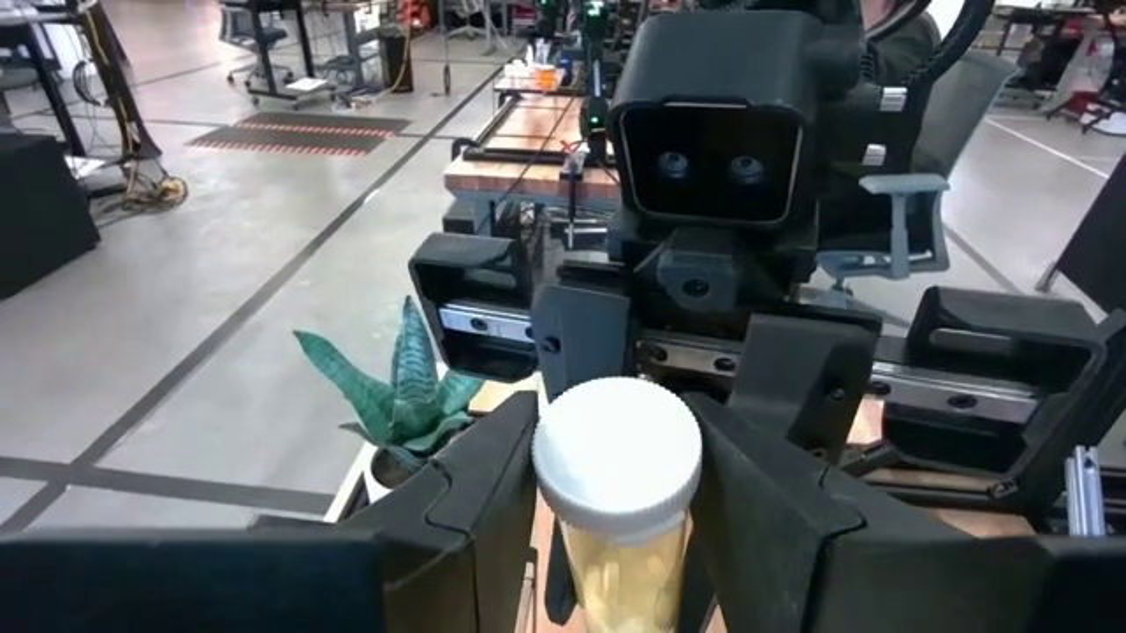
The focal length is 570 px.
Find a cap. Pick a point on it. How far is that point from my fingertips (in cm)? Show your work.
Where the fingertips would meet: at (619, 421), depth: about 11.0 cm
Cap: at (616, 530), depth: about 8.5 cm
Forward = object depth - fingertip depth = 8.5 - 11.0 = -2.5 cm
Right of the fingertips: about -0.3 cm
Down from the fingertips: about 1.2 cm
Straight-line distance = sqrt(forward^2 + right^2 + down^2) = sqrt((-2.5)^2 + (-0.3)^2 + 1.2^2) = 2.8 cm
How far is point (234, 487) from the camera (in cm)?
170.4
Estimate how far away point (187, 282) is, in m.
2.712
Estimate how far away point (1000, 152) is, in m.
4.715
